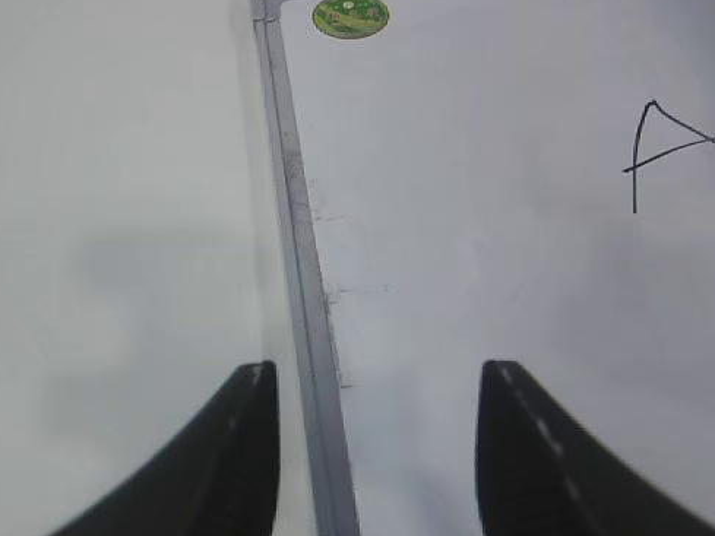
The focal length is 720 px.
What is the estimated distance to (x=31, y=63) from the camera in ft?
1.58

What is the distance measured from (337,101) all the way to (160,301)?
0.17 m

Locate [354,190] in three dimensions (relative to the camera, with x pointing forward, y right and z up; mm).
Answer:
(411, -2, 45)

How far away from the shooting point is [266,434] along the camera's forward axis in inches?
4.25

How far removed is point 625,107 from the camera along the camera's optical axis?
1.472ft

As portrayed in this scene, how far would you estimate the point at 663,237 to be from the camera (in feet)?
1.27

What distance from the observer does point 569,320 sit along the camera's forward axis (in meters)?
0.36

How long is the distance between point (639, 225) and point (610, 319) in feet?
0.22

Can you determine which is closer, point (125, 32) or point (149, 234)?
point (149, 234)

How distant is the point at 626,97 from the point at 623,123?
0.03m

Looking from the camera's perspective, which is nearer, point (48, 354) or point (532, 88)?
point (48, 354)

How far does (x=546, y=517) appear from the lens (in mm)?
84

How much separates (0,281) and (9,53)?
197 millimetres

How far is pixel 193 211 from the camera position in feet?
1.33

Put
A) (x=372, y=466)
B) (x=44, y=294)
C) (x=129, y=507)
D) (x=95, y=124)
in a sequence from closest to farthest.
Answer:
(x=129, y=507) → (x=372, y=466) → (x=44, y=294) → (x=95, y=124)

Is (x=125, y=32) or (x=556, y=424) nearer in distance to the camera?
(x=556, y=424)

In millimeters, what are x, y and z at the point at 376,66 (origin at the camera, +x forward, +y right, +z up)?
(476, 13, 136)

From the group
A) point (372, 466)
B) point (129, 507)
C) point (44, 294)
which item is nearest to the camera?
point (129, 507)

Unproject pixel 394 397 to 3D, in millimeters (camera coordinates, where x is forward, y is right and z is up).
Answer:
(336, 17, -60)

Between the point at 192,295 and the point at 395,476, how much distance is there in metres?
0.14

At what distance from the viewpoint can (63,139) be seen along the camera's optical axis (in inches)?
17.28

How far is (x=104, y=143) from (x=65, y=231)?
2.70 inches

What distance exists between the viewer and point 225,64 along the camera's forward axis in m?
0.48
